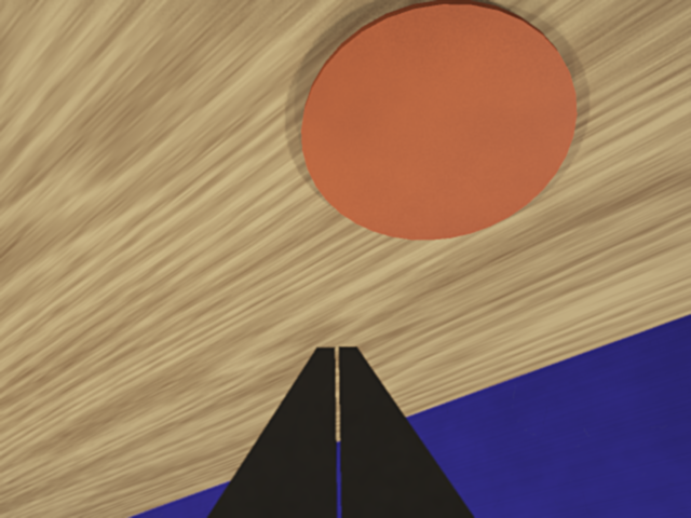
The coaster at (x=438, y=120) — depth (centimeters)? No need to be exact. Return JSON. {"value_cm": 19}
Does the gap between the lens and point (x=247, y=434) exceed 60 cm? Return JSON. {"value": false}
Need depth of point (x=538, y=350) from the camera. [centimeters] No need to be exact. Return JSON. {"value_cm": 30}
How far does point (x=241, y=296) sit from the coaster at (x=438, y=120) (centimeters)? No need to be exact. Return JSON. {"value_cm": 14}
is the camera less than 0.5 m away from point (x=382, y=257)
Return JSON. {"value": true}
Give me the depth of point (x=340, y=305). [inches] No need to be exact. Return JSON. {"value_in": 11}
